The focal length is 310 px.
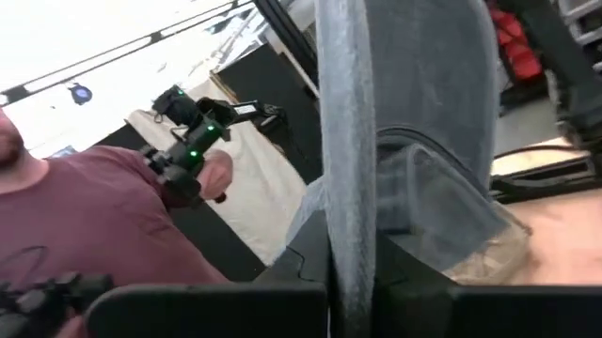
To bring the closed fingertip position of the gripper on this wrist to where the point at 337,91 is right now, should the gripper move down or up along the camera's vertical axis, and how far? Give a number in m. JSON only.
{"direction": "up", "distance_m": 0.037}

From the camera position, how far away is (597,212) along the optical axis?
492 millimetres

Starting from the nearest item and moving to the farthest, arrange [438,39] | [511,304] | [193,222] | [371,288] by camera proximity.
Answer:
[511,304]
[371,288]
[438,39]
[193,222]

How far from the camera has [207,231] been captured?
7.265 ft

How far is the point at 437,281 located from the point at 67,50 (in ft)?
10.65

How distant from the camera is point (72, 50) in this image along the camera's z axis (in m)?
2.46

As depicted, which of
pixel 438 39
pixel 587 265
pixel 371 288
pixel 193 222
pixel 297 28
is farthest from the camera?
pixel 193 222

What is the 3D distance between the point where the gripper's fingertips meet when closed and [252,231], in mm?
2392

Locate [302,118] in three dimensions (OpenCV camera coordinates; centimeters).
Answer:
(-0.1, -54.2, 309.1)

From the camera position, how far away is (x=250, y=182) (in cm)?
253.3

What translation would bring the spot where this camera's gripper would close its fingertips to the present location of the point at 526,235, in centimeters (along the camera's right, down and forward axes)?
(36.4, 8.8, 38.9)

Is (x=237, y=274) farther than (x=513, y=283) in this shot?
Yes

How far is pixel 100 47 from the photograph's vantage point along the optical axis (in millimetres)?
2608

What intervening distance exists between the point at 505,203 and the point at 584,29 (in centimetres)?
190.2

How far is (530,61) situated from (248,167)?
7.829ft

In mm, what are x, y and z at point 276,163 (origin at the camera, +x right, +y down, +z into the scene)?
(-241, -71, 2749)

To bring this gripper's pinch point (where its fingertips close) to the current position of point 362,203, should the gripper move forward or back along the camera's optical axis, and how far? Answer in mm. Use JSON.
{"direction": "back", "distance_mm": 40}

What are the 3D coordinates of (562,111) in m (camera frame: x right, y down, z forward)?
(0.432, -0.101, 0.495)

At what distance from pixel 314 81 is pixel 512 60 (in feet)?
8.18

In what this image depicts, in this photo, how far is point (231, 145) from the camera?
8.376 ft

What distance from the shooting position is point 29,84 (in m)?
2.23

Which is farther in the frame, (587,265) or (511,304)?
(587,265)

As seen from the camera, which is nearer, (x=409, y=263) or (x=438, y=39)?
(x=409, y=263)

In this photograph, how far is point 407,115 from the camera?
0.15 meters

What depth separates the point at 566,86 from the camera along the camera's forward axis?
0.47 metres

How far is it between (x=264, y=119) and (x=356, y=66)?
75.7cm

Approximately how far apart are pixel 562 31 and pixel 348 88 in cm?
58.3
